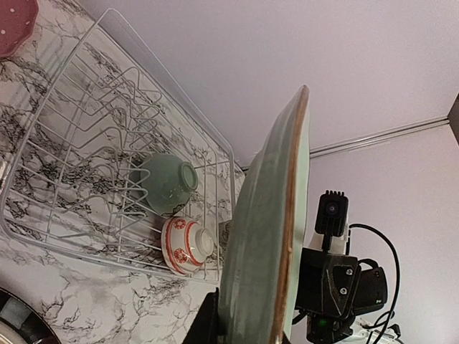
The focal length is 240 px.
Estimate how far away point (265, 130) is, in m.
0.790
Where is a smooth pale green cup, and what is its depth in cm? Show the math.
Position in the image: (171, 182)
Edge pixels: (146, 161), (186, 201)
Size in the image = sqrt((186 - 146)^2 + (201 - 161)^2) = 57 px
Physical size ≈ 9.8 cm
Depth = focal length * physical size / size in the image = 240 * 9.8 / 57 = 41.3 cm
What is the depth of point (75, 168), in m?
0.286
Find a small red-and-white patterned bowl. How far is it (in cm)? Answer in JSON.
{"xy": [187, 243], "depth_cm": 38.4}
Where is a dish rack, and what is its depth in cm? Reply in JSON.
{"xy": [74, 196], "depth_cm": 27.4}
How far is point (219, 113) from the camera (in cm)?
69.8
